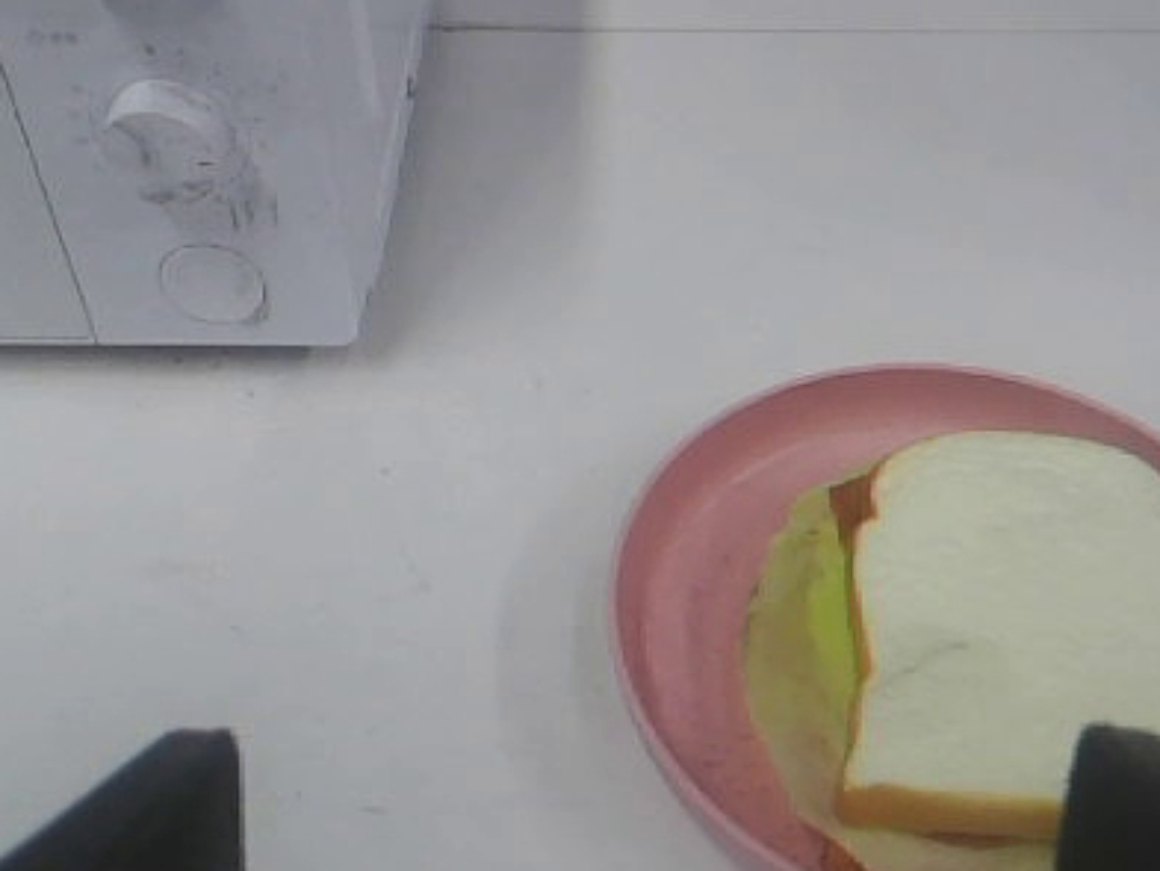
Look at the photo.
Does the round button seen at 213,284 measure less than 0.065 m from side to side?
A) Yes B) No
A
Estimate depth: the round button seen at 213,284.
A) 0.96 m B) 1.82 m C) 0.27 m D) 0.51 m
D
Range to the pink plate?
A) 0.48 m B) 0.15 m C) 0.08 m D) 0.27 m
A
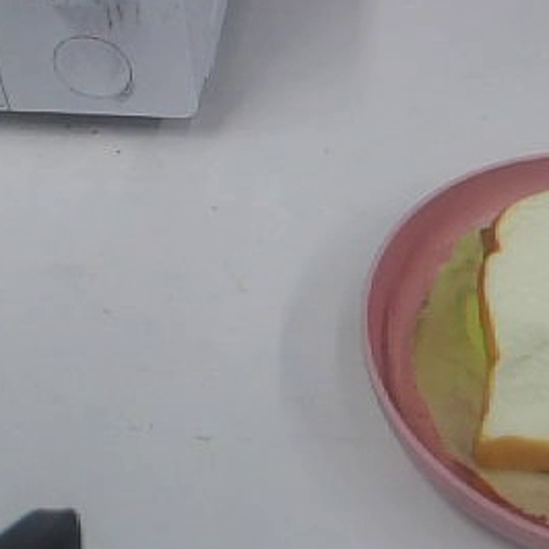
Estimate depth: the round button seen at 91,67.
A) 0.28 m B) 0.09 m C) 0.49 m D) 0.16 m
C
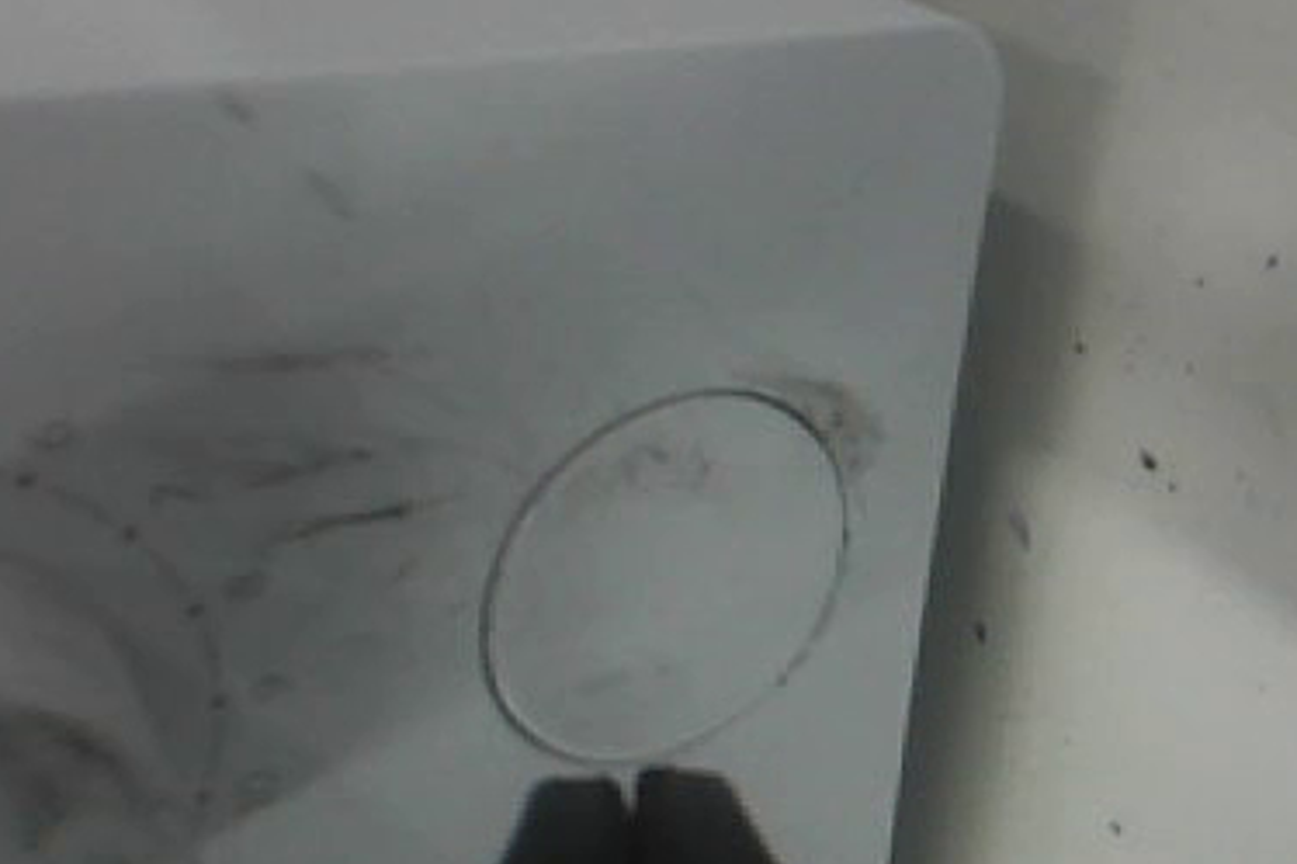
Estimate depth: the round button seen at 671,563.
A) 0.21 m B) 0.14 m
B
